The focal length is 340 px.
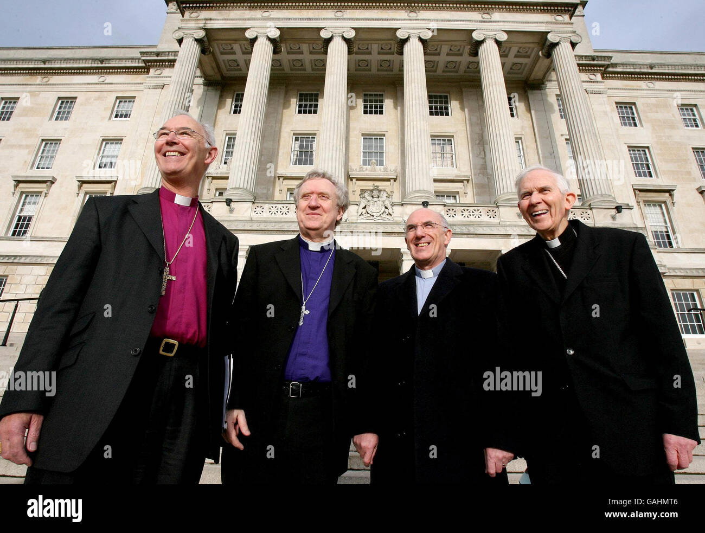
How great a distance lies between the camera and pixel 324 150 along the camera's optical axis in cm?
1641

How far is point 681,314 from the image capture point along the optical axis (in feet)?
57.7

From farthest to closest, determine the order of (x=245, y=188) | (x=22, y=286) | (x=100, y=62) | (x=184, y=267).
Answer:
(x=100, y=62)
(x=22, y=286)
(x=245, y=188)
(x=184, y=267)

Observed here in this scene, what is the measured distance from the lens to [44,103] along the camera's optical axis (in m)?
23.9

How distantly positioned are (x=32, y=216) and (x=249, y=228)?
16.6 meters

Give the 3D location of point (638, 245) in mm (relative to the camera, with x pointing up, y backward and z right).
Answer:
(166, -2736, 2299)

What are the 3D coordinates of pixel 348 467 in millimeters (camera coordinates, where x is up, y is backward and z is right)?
(-2860, -4840, -50)

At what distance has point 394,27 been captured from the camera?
19.3 m

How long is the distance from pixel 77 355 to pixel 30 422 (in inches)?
14.9

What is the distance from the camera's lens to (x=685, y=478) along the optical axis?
4648 mm

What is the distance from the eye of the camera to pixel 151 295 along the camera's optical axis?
7.36 ft

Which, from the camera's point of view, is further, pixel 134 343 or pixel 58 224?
pixel 58 224

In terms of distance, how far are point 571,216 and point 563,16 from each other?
1374 cm

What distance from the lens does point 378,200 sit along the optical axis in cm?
1486

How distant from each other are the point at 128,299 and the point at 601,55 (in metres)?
31.4

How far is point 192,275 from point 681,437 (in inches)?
138

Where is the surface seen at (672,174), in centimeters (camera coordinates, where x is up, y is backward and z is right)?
(574, -2120, 1995)

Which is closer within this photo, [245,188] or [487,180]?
[245,188]

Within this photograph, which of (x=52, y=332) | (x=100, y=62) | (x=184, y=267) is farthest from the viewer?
(x=100, y=62)

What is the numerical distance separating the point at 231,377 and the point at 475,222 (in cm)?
1379

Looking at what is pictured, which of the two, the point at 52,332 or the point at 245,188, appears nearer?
the point at 52,332

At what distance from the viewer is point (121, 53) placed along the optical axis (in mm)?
26109

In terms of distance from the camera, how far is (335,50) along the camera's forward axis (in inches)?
738
